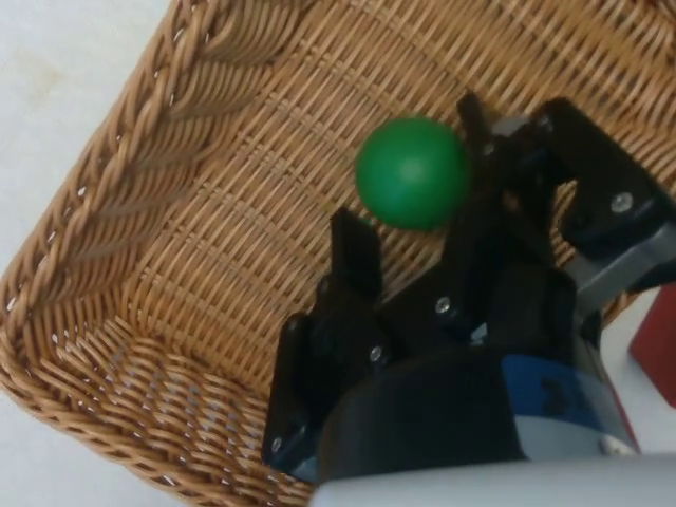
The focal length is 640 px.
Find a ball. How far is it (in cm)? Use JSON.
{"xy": [412, 172], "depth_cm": 23.3}
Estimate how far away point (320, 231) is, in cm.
28.4
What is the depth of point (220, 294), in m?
0.299
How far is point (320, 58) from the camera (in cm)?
25.5
